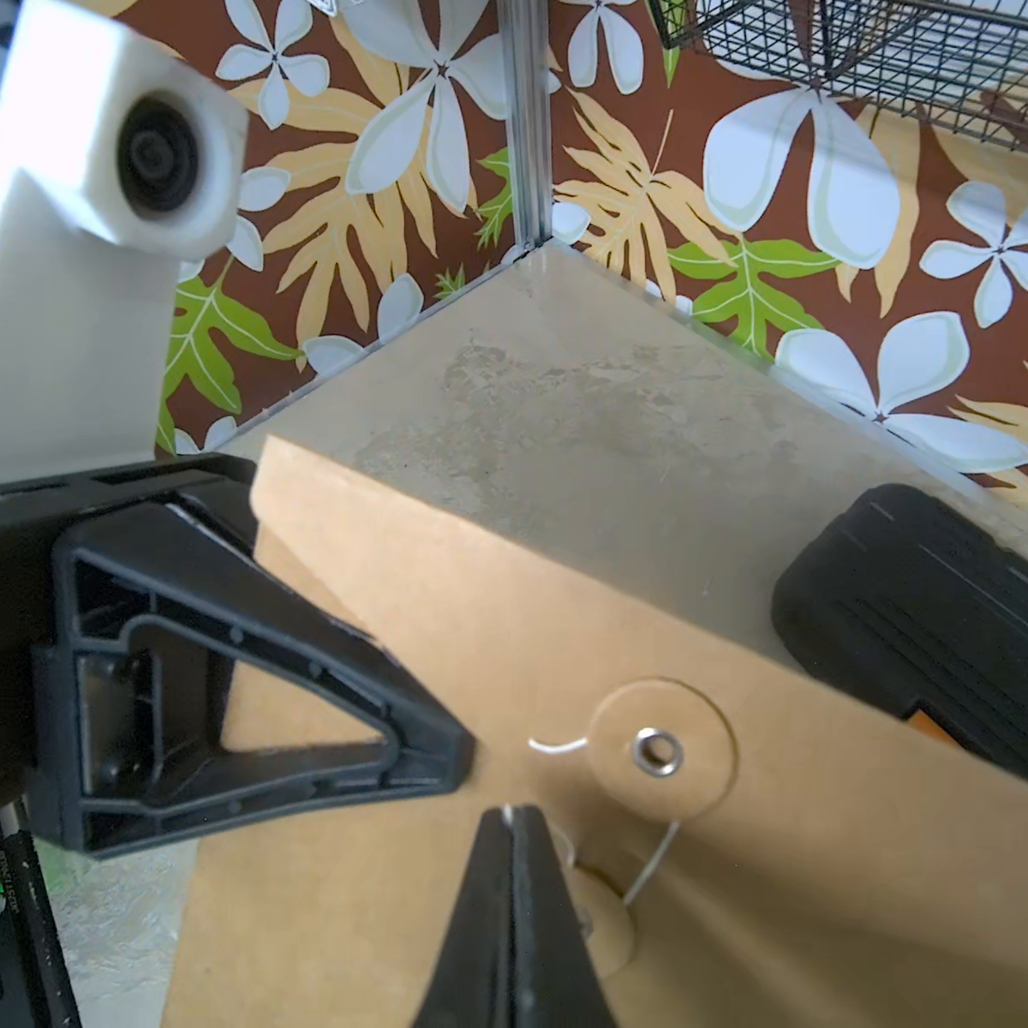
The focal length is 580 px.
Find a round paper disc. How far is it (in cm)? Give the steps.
Pixel: (614, 756)
Endpoints: (596, 710), (729, 791)
Size in pixels = sqrt((729 - 596)**2 + (791 - 710)**2) = 156 px
Actual size ~ 2.5 cm
Distance from the camera = focal length * actual size / size in pixels = 580 * 2.5 / 156 = 9.3 cm
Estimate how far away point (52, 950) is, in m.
0.373
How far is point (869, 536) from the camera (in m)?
0.401
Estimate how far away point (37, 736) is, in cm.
10.9
